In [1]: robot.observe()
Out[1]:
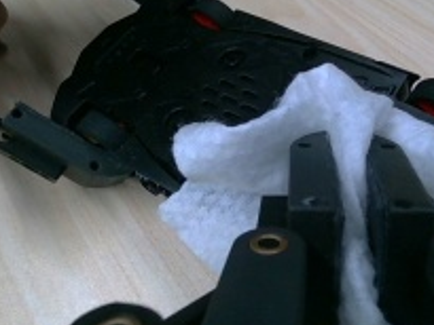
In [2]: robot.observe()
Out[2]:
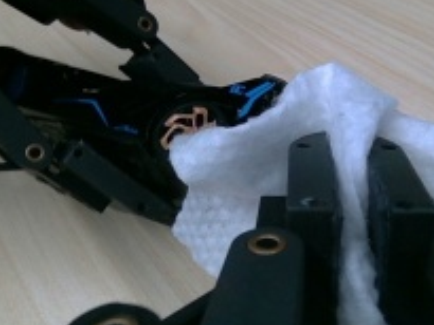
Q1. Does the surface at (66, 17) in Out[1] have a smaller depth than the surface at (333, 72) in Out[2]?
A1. no

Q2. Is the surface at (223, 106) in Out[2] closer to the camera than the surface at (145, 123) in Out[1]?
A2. yes

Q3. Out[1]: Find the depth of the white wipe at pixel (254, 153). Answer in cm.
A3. 9.9 centimeters

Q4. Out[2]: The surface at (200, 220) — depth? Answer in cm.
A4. 10.4 centimeters

